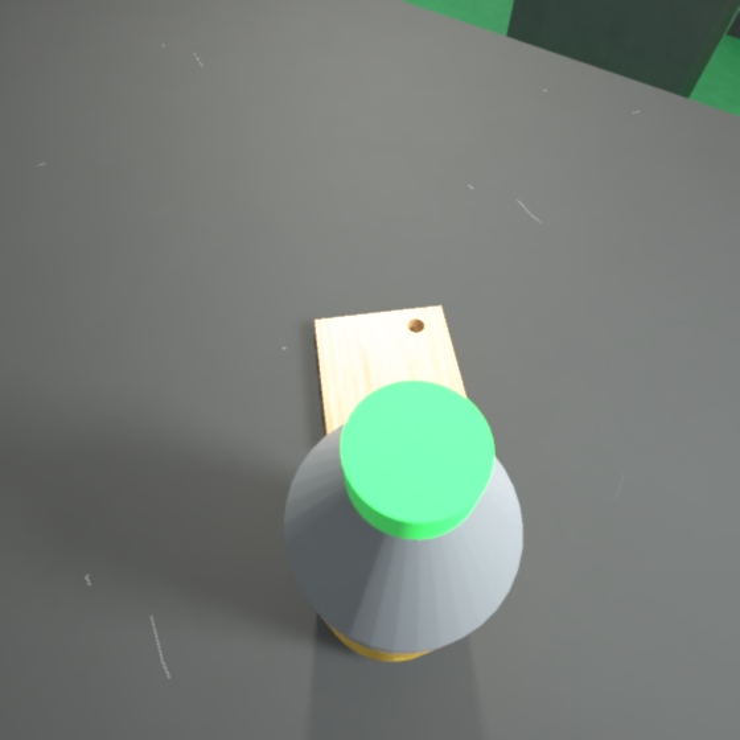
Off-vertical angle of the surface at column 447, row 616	32 degrees
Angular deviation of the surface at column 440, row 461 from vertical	90 degrees
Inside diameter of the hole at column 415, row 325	1.1 cm
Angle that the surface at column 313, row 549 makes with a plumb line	32 degrees
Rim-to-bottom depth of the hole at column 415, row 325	0.9 cm
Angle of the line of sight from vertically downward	31 degrees
